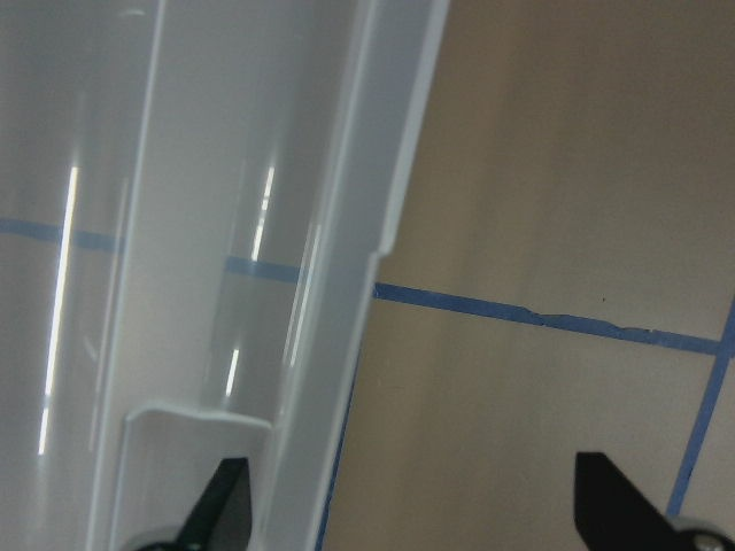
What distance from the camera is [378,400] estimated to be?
13.36 inches

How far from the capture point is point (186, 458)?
342 mm

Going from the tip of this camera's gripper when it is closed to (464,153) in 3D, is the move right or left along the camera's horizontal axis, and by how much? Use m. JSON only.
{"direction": "right", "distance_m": 0.043}

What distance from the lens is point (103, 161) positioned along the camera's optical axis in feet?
1.000

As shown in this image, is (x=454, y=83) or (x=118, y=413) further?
(x=118, y=413)

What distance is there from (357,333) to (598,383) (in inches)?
6.24

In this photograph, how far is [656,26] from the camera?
30.2cm

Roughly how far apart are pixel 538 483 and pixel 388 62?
283 mm

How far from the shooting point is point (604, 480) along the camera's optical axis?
12.7 centimetres

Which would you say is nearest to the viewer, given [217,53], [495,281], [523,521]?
[217,53]

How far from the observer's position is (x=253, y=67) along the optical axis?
0.298 m

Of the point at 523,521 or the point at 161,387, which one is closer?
the point at 161,387

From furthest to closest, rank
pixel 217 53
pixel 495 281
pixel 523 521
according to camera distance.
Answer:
pixel 523 521 → pixel 495 281 → pixel 217 53

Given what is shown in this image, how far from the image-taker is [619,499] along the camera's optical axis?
0.391 ft

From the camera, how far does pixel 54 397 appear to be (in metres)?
0.331

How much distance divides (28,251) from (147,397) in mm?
112

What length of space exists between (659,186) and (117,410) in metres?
0.359

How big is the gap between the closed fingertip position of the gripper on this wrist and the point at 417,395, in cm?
18.2

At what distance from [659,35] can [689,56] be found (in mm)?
22

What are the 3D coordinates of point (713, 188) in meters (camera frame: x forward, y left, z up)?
(0.321, -0.207, 0.052)

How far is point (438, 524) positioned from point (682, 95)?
0.308 m

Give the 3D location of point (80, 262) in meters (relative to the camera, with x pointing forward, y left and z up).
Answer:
(0.315, 0.171, 0.008)

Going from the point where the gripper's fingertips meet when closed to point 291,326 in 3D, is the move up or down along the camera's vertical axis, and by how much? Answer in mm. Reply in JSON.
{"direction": "up", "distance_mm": 26}

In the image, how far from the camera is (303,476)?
348 mm

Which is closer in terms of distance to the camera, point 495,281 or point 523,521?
point 495,281

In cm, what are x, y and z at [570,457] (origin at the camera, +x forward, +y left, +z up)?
(35.2, -13.2, -12.0)

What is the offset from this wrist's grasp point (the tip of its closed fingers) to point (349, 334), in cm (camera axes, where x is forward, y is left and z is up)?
(17.0, 2.4, 2.1)
